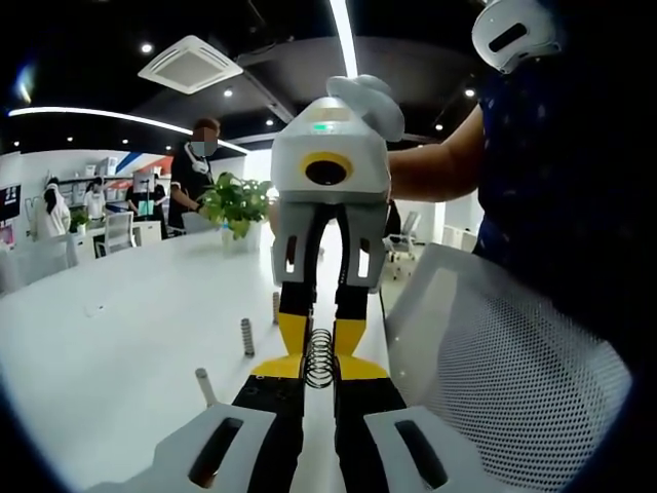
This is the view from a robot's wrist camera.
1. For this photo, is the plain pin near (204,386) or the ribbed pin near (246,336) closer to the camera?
plain pin
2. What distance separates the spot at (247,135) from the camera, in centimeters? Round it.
433
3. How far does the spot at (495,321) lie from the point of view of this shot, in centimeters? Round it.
17
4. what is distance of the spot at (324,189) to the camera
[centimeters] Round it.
13
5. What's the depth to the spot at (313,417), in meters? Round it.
0.18
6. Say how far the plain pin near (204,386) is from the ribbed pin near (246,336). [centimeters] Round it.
11
